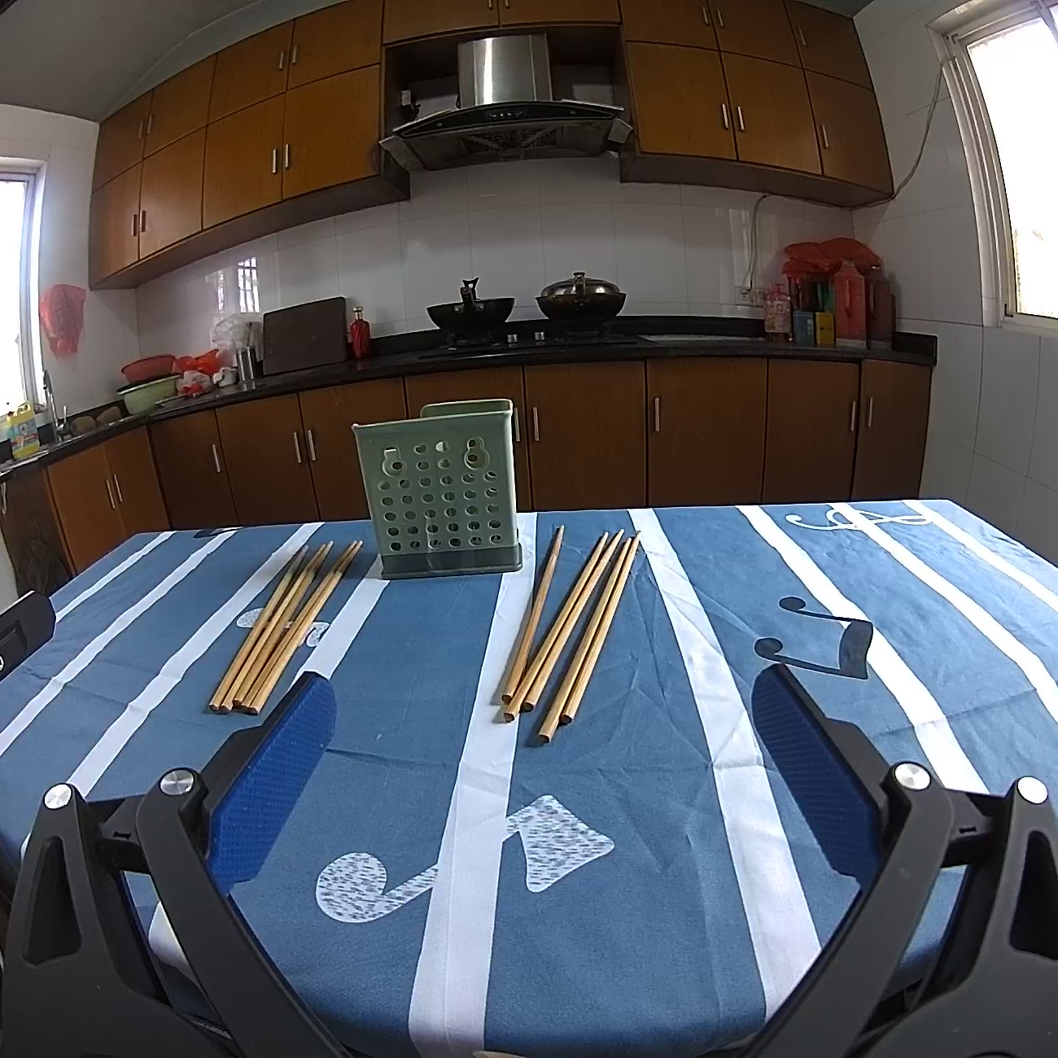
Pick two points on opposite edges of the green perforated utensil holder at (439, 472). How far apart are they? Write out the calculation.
True size ≈ 12.4 cm
Edge pixels: (367, 494), (513, 484)
Size in pixels = √((513 - 367)² + (494 - 484)²) = 146 px
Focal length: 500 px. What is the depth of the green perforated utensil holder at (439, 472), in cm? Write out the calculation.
Distance from the camera = focal length · true size / size in pixels = 500 · 12.4 / 146 = 42.5 cm
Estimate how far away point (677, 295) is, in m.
1.87
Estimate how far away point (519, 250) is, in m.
1.81
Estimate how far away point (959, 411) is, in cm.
129.8
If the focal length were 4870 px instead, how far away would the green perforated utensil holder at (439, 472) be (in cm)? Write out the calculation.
Distance from the camera = focal length · true size / size in pixels = 4870 · 12.4 / 146 = 413.6 cm
